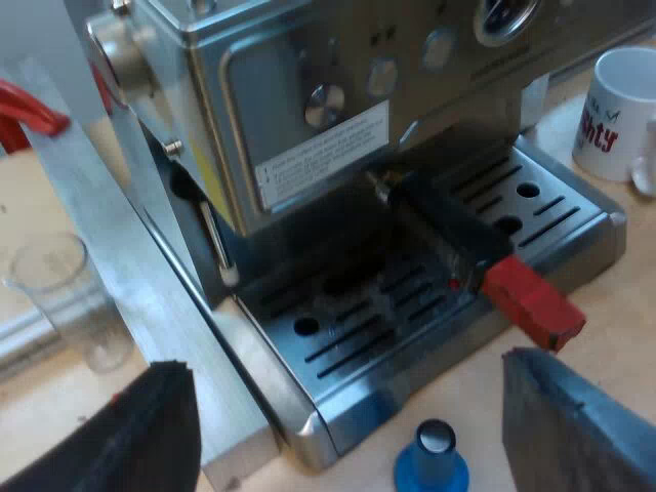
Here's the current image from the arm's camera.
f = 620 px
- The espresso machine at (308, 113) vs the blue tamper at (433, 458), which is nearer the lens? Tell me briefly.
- The espresso machine, I think.
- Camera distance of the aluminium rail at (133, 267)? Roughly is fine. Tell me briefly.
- Roughly 51 cm from the viewpoint.
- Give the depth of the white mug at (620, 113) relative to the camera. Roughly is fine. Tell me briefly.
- Roughly 55 cm from the viewpoint.
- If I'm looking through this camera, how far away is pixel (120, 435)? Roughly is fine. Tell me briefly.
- Maybe 9 cm.
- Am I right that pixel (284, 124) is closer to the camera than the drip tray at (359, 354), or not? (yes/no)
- yes
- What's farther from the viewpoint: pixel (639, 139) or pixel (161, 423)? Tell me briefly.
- Looks like pixel (639, 139).
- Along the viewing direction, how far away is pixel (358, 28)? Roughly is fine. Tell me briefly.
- About 25 cm from the camera.
